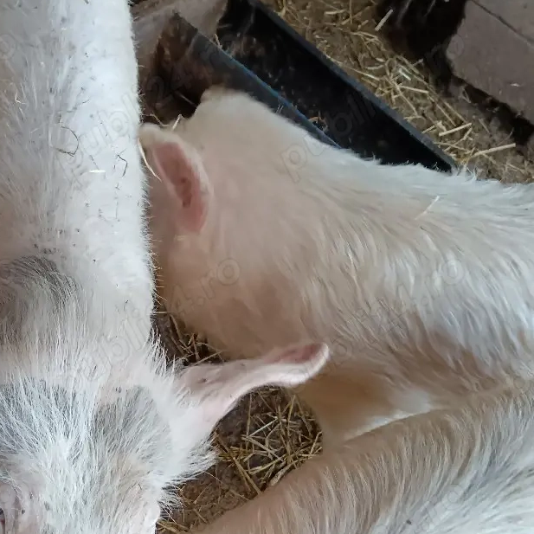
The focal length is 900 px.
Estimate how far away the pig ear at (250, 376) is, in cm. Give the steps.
Endpoints: (189, 410), (319, 344)
True span ≈ 10.4 cm
Apparent span = √((319 - 189)² + (410 - 344)²) = 146 px
Distance from the camera = focal length × true span / apparent span = 900 × 10.4 / 146 = 64.1 cm
